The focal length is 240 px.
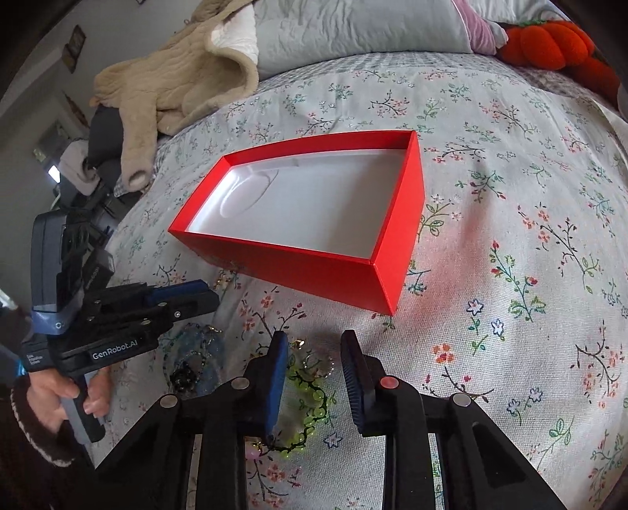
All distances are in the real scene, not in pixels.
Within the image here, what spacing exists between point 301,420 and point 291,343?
0.154 ft

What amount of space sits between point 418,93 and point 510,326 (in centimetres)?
30.5

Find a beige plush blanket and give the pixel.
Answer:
[176,82]

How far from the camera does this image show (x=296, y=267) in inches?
4.69

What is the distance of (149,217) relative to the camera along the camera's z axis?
35.0 centimetres

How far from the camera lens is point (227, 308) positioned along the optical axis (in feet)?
0.596

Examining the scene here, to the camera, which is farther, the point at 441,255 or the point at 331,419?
the point at 441,255

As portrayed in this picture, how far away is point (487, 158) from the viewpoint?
151mm

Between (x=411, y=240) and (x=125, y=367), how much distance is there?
11.77 inches

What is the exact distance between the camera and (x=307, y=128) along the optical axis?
307mm

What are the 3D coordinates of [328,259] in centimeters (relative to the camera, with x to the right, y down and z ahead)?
(0.5, -0.7, 9.4)

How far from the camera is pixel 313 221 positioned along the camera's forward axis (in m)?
0.138

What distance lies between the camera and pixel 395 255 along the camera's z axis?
106 millimetres

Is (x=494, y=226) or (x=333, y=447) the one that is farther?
(x=494, y=226)

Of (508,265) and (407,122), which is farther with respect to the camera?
(407,122)

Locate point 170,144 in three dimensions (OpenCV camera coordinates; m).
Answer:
(-0.417, -0.383, 0.536)

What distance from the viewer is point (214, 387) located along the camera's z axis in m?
0.147

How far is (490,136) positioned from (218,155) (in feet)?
1.457
